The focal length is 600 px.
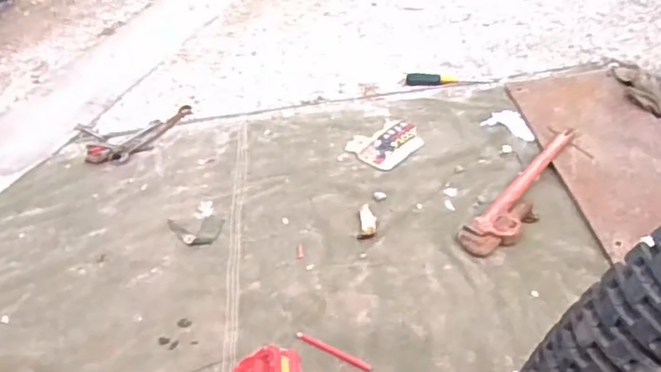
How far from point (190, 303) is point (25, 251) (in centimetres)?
38.4

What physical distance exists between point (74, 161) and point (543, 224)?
3.371ft

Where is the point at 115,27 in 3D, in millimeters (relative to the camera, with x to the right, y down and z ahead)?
(-664, -489, 1843)

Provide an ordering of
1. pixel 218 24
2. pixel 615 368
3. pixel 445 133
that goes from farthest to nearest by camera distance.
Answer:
pixel 218 24, pixel 445 133, pixel 615 368

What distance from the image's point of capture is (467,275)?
40.77 inches

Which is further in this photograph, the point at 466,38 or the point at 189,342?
the point at 466,38

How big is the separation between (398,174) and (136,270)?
557 mm

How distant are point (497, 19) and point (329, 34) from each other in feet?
1.597

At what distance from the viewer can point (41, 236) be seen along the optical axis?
47.41 inches

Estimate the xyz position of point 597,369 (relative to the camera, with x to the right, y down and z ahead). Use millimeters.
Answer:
(117, 80, 261)

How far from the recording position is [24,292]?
110.9 centimetres

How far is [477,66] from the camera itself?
1.540 meters

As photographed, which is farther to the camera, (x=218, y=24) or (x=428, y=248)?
(x=218, y=24)

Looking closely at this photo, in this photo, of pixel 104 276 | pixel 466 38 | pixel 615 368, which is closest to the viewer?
pixel 615 368

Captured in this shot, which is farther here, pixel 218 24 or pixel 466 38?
pixel 218 24

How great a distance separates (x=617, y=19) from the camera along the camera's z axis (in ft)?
5.288

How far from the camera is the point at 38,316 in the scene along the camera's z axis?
3.523 ft

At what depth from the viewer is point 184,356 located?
986 mm

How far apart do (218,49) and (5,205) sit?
71.4cm

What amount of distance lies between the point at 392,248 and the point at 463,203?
0.596 feet

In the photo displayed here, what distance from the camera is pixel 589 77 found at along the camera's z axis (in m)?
1.407

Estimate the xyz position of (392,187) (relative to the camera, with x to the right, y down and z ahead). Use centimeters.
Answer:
(12.8, 0.3, 123.2)

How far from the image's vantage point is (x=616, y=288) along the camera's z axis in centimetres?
26.1
